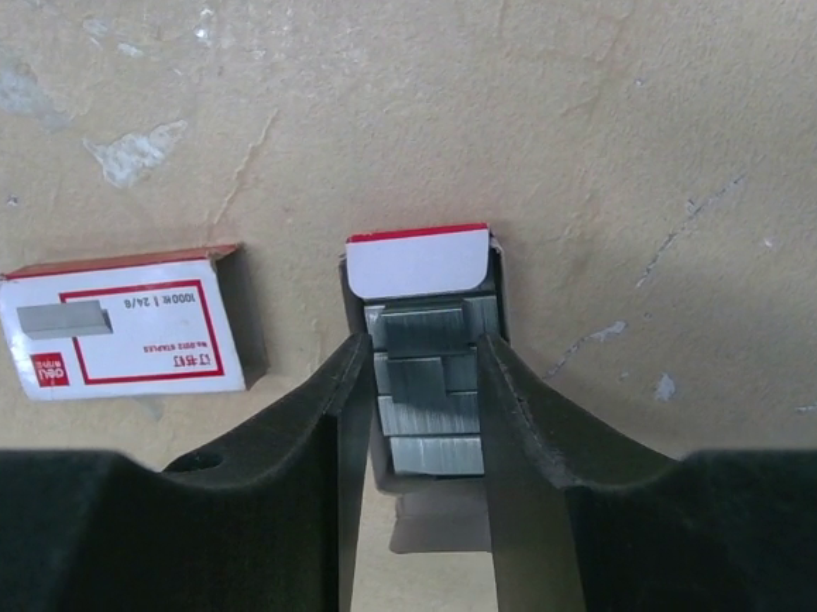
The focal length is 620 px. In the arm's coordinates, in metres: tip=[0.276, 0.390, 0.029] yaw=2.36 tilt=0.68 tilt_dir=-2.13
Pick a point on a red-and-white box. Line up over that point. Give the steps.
Red-and-white box: at (126, 326)
Going straight down, the gripper lands at: (428, 338)
Error right in the picture ~ -0.081 m
Error up in the picture ~ 0.001 m
Picture right, in the arm's axes = (cos(yaw), sin(yaw)) = (cos(2.36), sin(2.36)) = (-0.710, 0.704)
Picture up, in the arm's axes = (-sin(yaw), cos(yaw)) = (-0.704, -0.710)
Move = error right * picture right + error up * picture up = -0.081 * (-0.710, 0.704) + 0.001 * (-0.704, -0.710) = (0.057, -0.058) m
Goal = tip + move = (0.276, 0.390) + (0.057, -0.058) = (0.333, 0.332) m
Distance to move = sqrt(0.057**2 + (-0.058)**2) = 0.081 m
Lined up before the move (within 0.02 m)? 0.081 >= 0.02, so no
